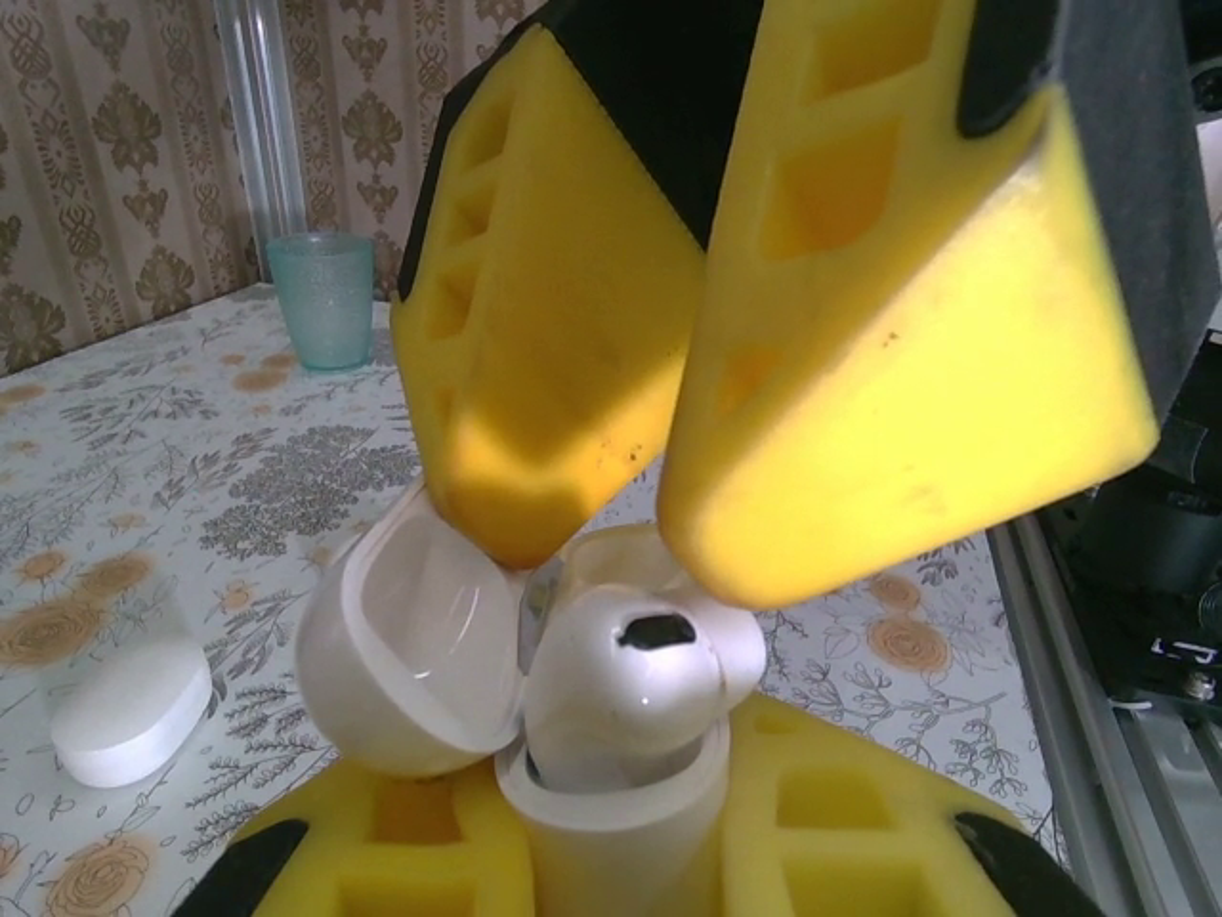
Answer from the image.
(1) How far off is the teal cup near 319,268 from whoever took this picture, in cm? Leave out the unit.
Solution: 55.3
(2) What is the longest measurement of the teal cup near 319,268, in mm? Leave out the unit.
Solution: 111
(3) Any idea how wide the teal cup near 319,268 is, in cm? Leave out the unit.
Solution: 6.7
